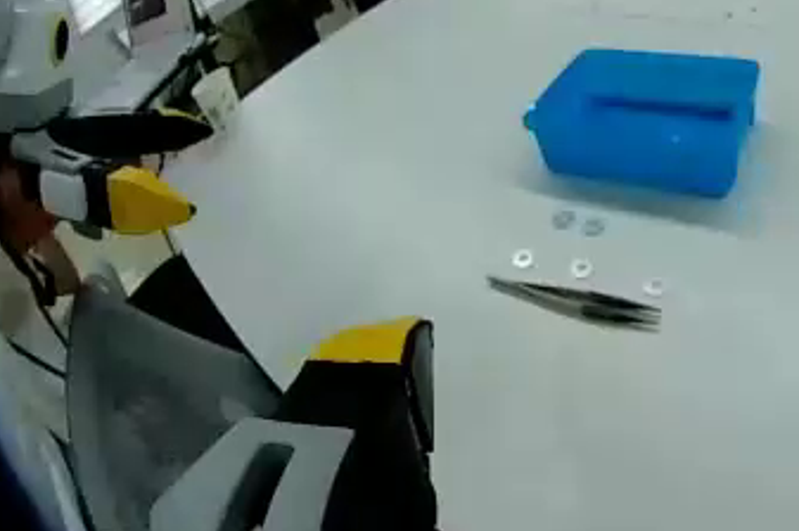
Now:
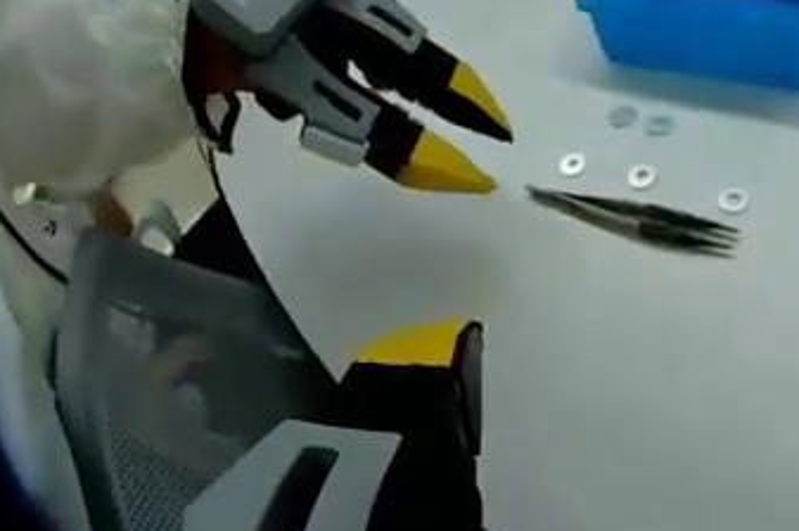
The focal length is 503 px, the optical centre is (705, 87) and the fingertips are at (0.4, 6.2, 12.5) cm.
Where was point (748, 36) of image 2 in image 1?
[666, 150]
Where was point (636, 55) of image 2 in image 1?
[573, 166]
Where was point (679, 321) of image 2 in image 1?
[617, 380]
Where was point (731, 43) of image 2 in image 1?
[653, 159]
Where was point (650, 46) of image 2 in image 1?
[585, 158]
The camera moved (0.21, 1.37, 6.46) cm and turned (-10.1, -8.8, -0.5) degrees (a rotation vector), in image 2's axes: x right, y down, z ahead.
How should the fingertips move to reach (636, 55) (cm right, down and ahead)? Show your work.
Same point in image 1: (573, 166)
Lens distortion: too large to triangulate
Estimated depth ≈ 33.3 cm
Right of the camera = (x - centre x) · depth / focal length = (636 - 705) · 33.3 / 503 = -4.6 cm
Down from the camera = (y - centre y) · depth / focal length = (55 - 87) · 33.3 / 503 = -2.1 cm
Offset = (right, down, depth) - fingertips = (-4.6, -2.1, 33.3) - (0.4, 6.2, 12.5) = (-5.0, -8.3, 20.8) cm
Is that point where the fingertips would close? no
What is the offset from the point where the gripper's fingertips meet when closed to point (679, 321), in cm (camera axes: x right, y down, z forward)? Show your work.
Same point in image 1: (617, 380)
Lens distortion: too large to triangulate
Estimated depth ≈ 20.4 cm
Right of the camera ≈ -1.2 cm
Down from the camera ≈ 10.2 cm
Offset = (right, down, depth) - fingertips = (-1.2, 10.2, 20.4) - (0.4, 6.2, 12.5) = (-1.6, 4.0, 7.9) cm
Is that point where the fingertips would close? no
